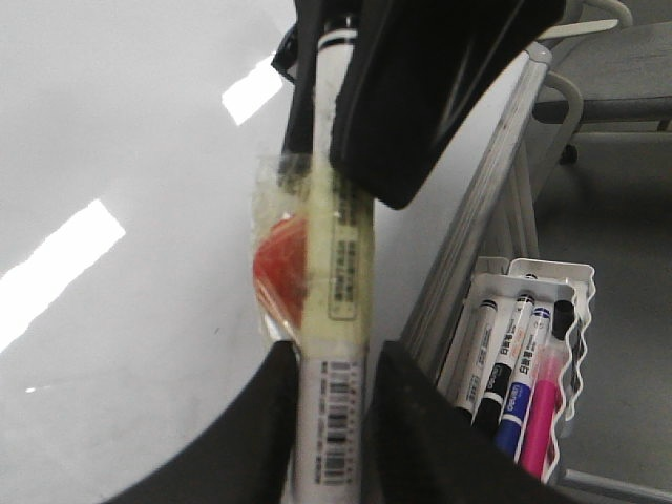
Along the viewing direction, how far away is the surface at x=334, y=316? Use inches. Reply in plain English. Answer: The surface at x=334, y=316 appears at a camera distance of 4.1 in.
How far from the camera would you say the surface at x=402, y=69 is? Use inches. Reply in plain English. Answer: From the viewpoint of this photo, the surface at x=402, y=69 is 4.5 in away.
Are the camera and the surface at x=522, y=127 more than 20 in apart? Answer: No
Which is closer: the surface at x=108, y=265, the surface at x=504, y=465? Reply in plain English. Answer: Of the two, the surface at x=108, y=265 and the surface at x=504, y=465, the one nearest the camera is the surface at x=504, y=465.
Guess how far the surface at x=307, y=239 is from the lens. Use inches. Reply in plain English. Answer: The photo places the surface at x=307, y=239 at a depth of 4.4 in.
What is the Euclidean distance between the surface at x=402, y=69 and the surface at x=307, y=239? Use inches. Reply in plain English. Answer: The vector from the surface at x=402, y=69 to the surface at x=307, y=239 has a length of 1.7 in.
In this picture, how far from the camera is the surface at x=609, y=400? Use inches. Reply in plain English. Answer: Judging by eye, the surface at x=609, y=400 is 45.3 in from the camera.
